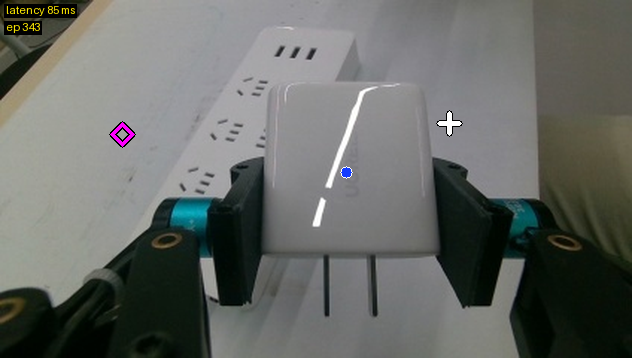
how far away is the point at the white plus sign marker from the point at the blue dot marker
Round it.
16 cm.
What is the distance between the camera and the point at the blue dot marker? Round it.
9 cm.
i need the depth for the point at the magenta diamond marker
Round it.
30 cm.
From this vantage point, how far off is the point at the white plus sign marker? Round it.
23 cm.
